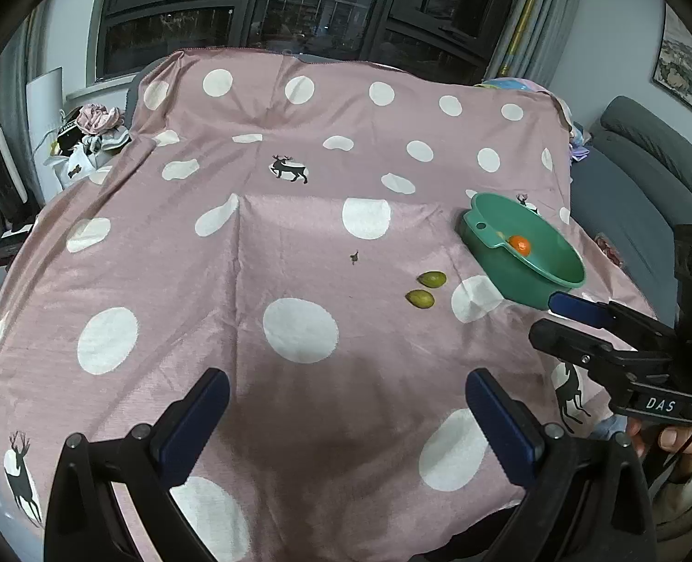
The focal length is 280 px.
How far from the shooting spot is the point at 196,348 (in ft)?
0.574

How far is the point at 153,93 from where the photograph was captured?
402 mm

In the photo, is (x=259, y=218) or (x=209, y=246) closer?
(x=209, y=246)

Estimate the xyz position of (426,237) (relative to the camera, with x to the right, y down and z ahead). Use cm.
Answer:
(10.7, -5.8, 36.3)

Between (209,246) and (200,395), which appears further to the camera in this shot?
(209,246)

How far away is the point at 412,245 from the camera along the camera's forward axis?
1.176ft

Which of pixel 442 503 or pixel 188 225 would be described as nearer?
pixel 442 503

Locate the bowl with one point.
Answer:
(567,277)

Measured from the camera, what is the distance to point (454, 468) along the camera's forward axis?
16.9 centimetres

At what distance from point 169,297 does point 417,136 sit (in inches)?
25.37

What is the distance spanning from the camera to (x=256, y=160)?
0.444 meters

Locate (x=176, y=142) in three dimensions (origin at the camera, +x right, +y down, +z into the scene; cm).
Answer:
(-34.3, -28.2, 44.5)

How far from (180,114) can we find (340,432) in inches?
26.11

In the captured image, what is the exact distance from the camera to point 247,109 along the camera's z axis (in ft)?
1.696

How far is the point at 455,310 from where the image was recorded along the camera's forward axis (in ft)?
0.979

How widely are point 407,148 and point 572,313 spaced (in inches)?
22.10

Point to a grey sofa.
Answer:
(636, 182)

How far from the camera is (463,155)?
0.638 m

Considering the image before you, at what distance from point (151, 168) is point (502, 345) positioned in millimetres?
563
